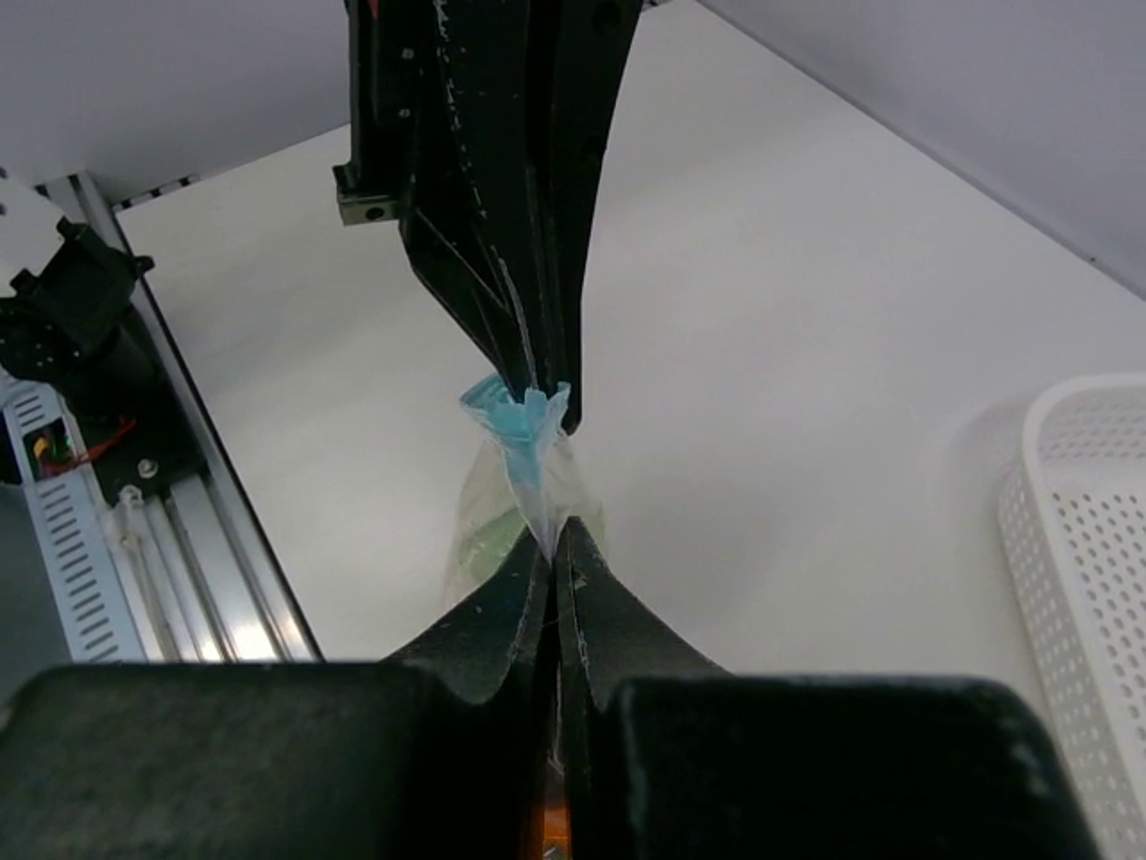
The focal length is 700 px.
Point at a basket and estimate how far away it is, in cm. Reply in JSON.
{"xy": [1071, 506], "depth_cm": 48.4}
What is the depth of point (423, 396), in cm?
54.4
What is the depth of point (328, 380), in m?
0.554
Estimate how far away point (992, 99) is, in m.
0.639
